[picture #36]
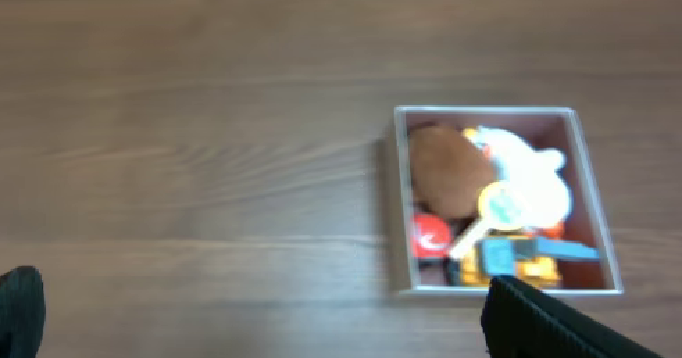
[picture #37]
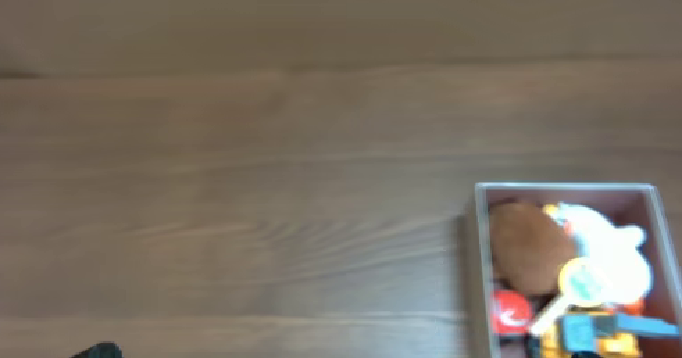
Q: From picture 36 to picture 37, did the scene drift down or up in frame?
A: down
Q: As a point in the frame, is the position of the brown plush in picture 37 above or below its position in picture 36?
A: below
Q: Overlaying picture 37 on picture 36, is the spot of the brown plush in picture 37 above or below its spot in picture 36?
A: below
